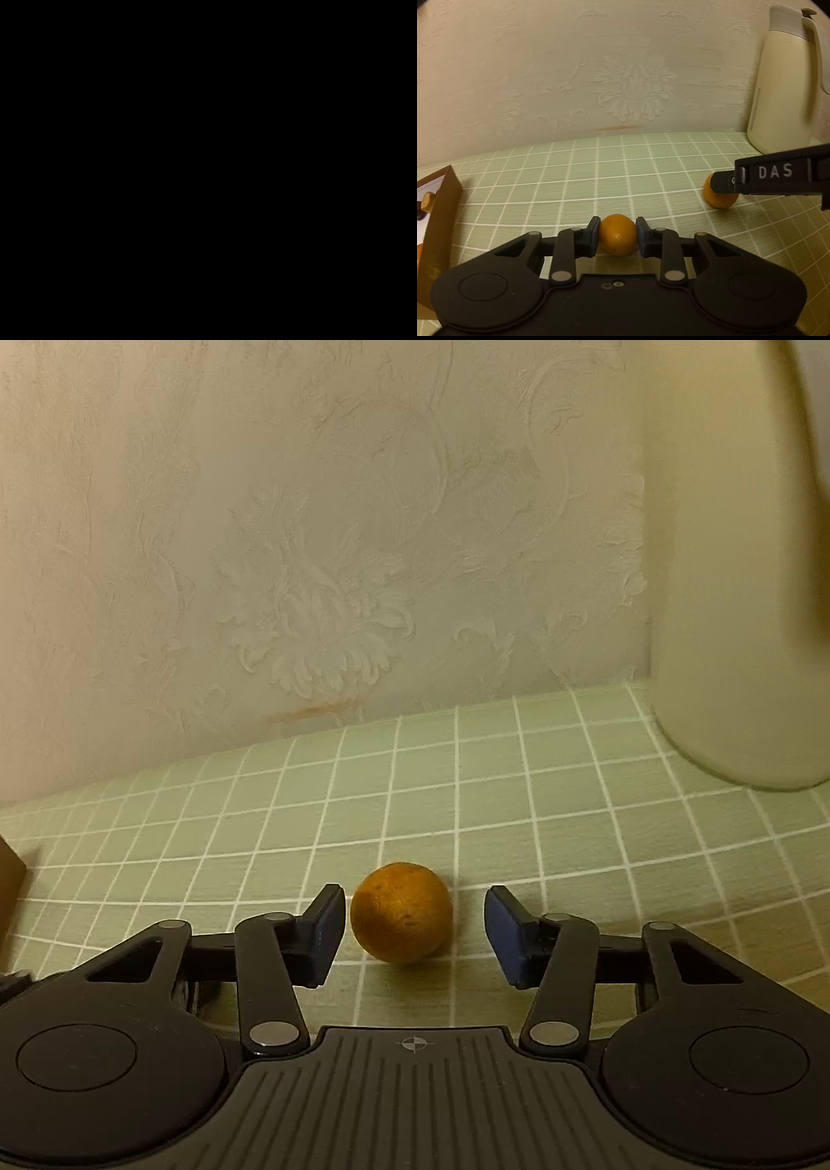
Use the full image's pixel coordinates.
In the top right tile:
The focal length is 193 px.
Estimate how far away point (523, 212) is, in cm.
18.7
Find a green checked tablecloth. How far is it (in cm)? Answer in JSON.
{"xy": [598, 176], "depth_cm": 23.0}
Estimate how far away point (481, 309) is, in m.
0.035
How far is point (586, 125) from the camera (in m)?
0.318
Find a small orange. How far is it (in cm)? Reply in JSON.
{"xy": [617, 236], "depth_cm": 12.4}
